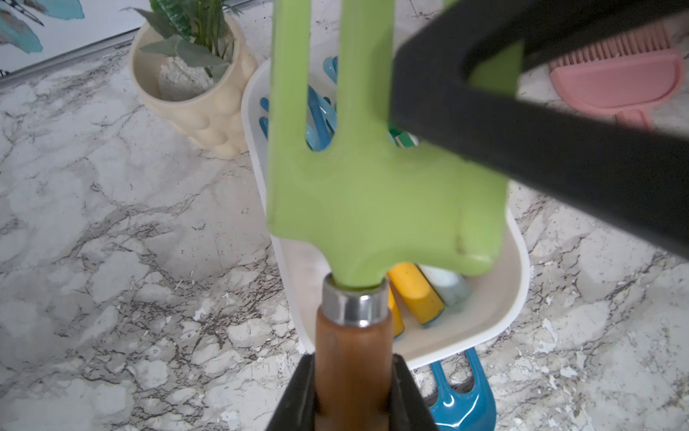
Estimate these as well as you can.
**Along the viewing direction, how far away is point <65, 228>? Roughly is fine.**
269 millimeters.

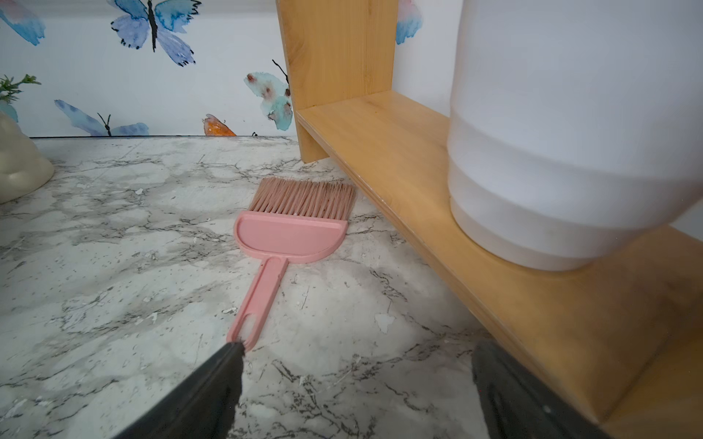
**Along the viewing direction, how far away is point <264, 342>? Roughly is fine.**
186 millimeters.

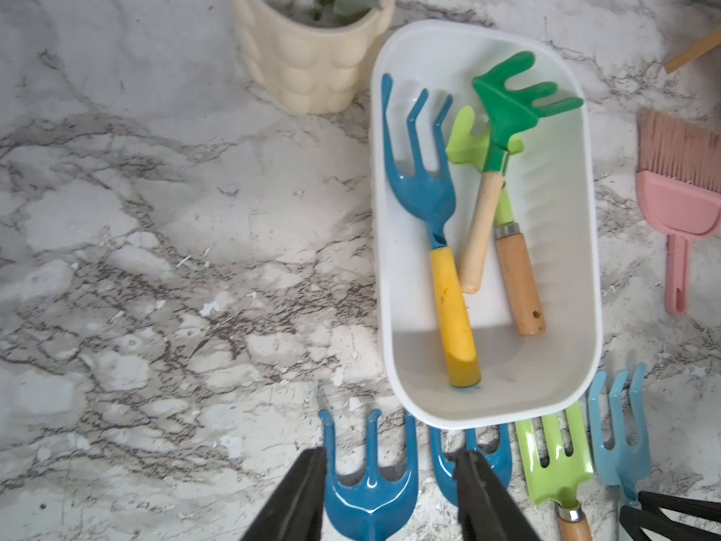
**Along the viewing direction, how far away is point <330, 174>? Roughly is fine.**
258 millimeters.

